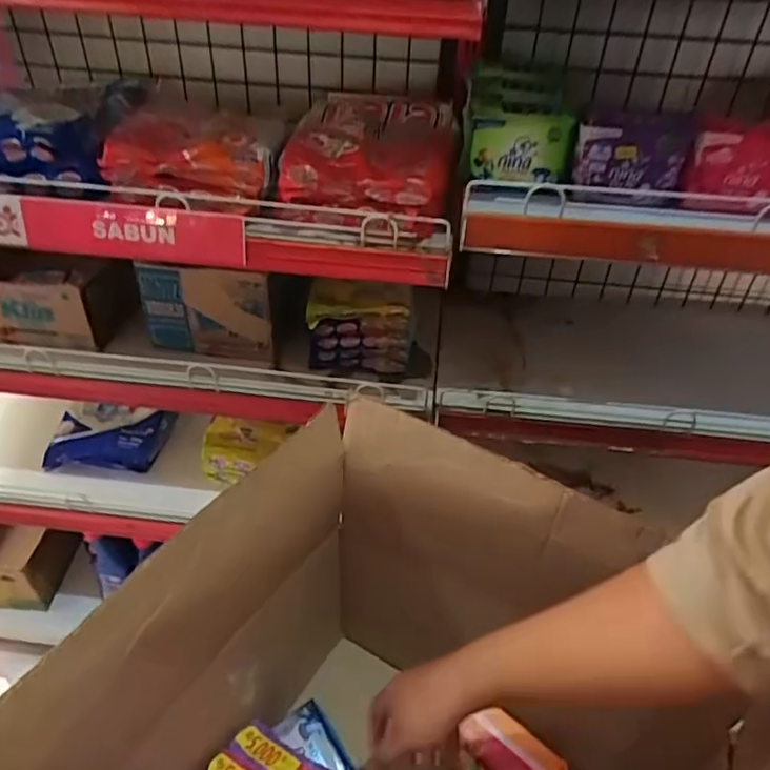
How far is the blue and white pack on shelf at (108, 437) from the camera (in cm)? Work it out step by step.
Edge pixels: (53, 436), (168, 437)
Actual size ≈ 19.6 cm
Size in the image = √((168 - 53)² + (437 - 436)²) = 115 px
Focal length ≈ 620 px
Distance = focal length · actual size / size in the image = 620 · 19.6 / 115 = 105.7 cm
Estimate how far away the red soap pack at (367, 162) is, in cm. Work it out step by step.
Edge pixels: (280, 153), (455, 153)
Actual size ≈ 21.2 cm
Size in the image = 455 - 280 = 175 px
Distance = focal length · actual size / size in the image = 620 · 21.2 / 175 = 75.1 cm
